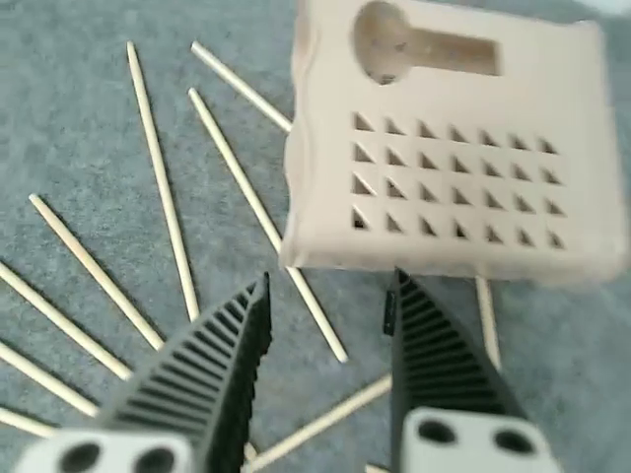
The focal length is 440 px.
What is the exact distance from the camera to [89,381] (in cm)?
23.9

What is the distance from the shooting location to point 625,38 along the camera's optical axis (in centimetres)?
32.9

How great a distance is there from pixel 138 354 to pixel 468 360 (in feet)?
0.66

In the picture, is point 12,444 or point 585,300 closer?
point 12,444

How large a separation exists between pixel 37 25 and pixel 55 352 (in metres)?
0.21

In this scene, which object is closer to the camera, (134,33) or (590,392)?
(590,392)

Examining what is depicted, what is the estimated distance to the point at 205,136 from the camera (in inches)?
10.99

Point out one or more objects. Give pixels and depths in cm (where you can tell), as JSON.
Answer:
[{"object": "basket", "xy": [444, 168]}, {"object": "chopsticks", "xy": [261, 218], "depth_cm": 26.6}]

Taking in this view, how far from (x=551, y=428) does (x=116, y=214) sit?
27.9 centimetres

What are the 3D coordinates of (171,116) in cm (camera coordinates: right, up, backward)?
(-9.0, 7.7, -28.1)

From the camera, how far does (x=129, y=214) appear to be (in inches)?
10.35

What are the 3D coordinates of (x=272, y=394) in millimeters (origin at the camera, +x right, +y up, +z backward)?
(-23, -86, -245)

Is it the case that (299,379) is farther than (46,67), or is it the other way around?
(46,67)

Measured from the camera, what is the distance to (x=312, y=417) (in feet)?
0.80

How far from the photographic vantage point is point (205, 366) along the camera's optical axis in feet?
0.31

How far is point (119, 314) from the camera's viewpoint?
248 mm

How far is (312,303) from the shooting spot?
0.837 feet

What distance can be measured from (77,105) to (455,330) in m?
0.27
